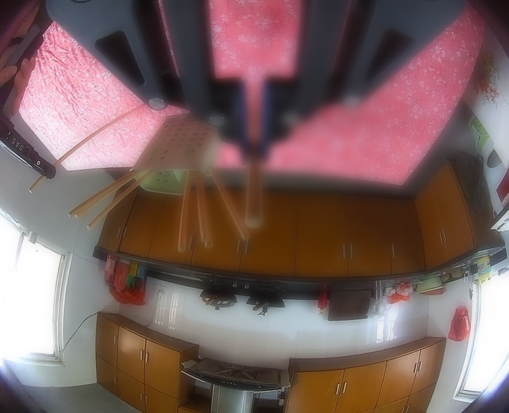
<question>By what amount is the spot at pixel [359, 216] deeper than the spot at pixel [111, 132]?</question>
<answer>1.02 m</answer>
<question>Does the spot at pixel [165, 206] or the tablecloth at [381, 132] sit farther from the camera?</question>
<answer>the spot at pixel [165, 206]</answer>
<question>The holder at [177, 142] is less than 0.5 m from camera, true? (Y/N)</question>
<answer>Y</answer>
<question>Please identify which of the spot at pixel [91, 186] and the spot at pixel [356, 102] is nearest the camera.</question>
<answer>the spot at pixel [356, 102]</answer>
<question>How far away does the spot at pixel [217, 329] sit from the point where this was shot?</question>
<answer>1.59 m</answer>
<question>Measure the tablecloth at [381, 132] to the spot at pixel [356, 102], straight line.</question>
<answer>0.33 m</answer>
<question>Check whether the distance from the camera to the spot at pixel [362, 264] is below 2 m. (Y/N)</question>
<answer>Y</answer>
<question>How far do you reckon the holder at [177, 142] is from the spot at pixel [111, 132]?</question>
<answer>0.27 m</answer>
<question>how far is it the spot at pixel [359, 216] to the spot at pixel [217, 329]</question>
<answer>1.63 m</answer>
